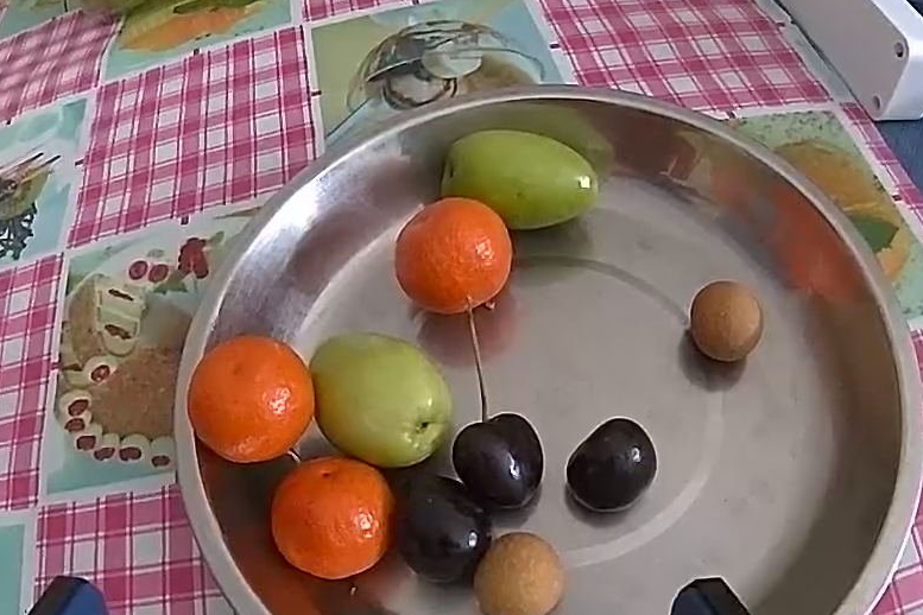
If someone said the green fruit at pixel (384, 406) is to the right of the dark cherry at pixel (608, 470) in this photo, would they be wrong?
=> yes
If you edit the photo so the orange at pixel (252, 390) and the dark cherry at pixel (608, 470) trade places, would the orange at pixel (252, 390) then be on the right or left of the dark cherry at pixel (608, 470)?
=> right
